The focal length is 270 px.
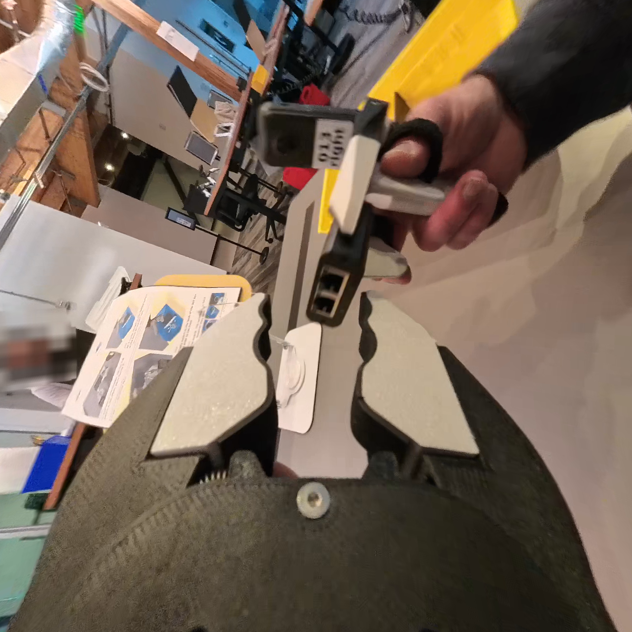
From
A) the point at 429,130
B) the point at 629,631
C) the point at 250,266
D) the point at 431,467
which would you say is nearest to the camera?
the point at 431,467

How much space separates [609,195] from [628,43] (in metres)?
0.12

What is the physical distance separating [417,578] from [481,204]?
20.9 cm

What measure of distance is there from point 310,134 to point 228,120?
436.6 centimetres

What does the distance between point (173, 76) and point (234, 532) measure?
2.96 m

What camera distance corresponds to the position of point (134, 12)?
315.5 centimetres

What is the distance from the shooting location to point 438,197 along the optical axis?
0.471 feet

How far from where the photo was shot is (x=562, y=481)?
20.7 cm

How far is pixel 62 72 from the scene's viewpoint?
12.542 ft

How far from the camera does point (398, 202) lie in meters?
0.18

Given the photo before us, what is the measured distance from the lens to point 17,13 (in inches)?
122.61

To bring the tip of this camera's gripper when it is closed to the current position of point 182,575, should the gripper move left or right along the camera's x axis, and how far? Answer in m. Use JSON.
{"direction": "left", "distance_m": 0.021}

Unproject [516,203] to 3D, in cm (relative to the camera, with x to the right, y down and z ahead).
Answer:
(22.2, -12.4, 29.4)

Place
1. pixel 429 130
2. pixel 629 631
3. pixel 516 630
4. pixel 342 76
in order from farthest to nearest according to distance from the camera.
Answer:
pixel 342 76 → pixel 629 631 → pixel 429 130 → pixel 516 630

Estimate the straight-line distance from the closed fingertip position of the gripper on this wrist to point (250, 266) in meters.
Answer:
4.13

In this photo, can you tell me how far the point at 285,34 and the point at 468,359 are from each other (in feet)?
14.80

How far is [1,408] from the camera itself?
2773mm

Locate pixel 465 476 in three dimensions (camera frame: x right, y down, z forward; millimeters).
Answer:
(32, 34, 56)

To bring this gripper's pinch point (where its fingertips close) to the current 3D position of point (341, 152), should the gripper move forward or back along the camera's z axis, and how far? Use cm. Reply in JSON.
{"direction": "forward", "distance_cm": 9.2}

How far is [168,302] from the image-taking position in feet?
1.80

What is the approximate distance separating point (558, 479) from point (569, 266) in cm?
18.1

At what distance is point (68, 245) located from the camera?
3.87 m

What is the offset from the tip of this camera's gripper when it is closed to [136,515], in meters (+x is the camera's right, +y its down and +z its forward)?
(-0.034, 0.048, -0.093)

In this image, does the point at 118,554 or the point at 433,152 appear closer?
the point at 118,554

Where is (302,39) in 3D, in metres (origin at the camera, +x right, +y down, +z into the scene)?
(-0.186, -3.758, 3.602)

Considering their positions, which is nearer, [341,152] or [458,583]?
[458,583]

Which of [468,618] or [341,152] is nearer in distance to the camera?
[468,618]
